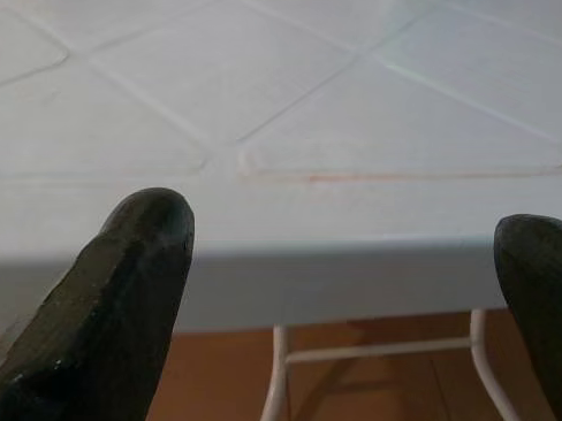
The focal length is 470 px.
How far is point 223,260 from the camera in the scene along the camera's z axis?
5.33 inches

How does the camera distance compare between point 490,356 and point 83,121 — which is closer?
point 83,121

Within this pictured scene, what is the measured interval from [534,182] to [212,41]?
0.165 m

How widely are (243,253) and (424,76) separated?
13.3cm

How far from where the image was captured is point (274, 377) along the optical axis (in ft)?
2.549

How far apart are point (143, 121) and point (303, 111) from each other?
62 mm

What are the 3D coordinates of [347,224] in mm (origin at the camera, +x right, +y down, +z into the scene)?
(20, 4, 141)

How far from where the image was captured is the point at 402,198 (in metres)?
0.150

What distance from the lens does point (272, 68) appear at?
214 millimetres

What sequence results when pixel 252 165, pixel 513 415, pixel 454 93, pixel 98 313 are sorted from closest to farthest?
1. pixel 98 313
2. pixel 252 165
3. pixel 454 93
4. pixel 513 415

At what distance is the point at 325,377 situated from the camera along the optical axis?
895mm

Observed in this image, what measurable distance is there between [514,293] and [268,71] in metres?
0.155

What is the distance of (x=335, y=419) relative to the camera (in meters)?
0.843

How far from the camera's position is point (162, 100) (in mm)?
192

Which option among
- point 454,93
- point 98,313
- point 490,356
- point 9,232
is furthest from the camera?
point 490,356

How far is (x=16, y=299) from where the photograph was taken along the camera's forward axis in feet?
0.456

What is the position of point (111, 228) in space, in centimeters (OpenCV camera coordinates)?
(-2.9, 0.3, 8.1)

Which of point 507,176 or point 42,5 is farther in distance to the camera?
point 42,5

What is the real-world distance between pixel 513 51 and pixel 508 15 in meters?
0.055

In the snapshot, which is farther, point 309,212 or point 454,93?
point 454,93

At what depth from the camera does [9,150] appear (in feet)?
0.539

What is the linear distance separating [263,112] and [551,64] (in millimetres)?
153

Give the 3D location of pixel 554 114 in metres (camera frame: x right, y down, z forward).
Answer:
(0.118, -0.041, 0.191)
